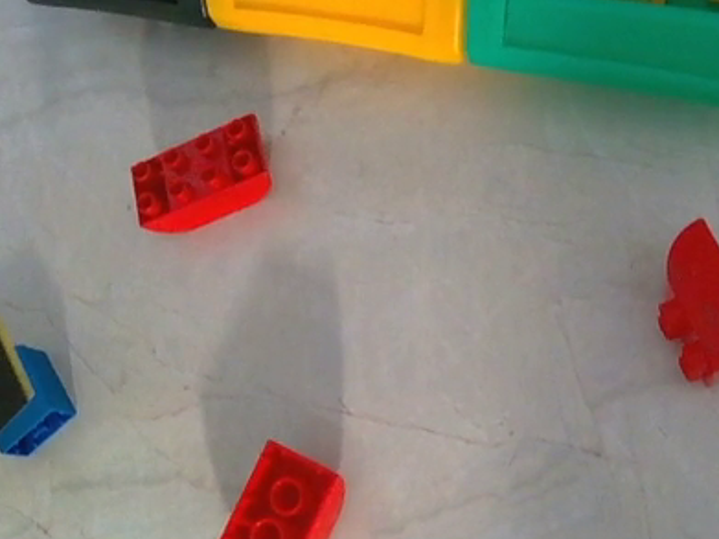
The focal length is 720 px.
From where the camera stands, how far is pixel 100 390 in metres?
0.329

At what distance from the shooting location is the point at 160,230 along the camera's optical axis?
1.096 feet

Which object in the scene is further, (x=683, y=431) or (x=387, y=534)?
(x=387, y=534)

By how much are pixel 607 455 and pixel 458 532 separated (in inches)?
2.37

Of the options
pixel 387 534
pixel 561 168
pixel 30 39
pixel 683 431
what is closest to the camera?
pixel 683 431

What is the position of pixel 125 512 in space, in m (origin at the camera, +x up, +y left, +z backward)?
(-0.103, 0.099, -0.304)

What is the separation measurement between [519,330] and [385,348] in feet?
0.176

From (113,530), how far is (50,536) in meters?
0.032

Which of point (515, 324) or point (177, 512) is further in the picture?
point (177, 512)

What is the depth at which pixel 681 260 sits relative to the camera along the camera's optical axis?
0.741ft

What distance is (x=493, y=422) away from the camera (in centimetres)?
26.2

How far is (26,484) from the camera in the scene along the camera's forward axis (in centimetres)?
32.7

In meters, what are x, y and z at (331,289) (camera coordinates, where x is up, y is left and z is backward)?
(-0.009, 0.011, -0.304)

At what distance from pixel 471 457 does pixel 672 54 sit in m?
0.157

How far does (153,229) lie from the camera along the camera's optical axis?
331mm

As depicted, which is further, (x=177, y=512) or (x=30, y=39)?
(x=30, y=39)

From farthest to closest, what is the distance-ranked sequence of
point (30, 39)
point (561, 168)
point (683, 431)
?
point (30, 39), point (561, 168), point (683, 431)

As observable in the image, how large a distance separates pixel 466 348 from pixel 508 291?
0.027 metres

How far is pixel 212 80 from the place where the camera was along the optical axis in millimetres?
364

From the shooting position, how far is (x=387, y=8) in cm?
29.0

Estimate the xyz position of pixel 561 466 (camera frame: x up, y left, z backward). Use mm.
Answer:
(-70, -72, -248)

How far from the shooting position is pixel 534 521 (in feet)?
0.804

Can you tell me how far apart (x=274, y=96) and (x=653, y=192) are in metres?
0.177
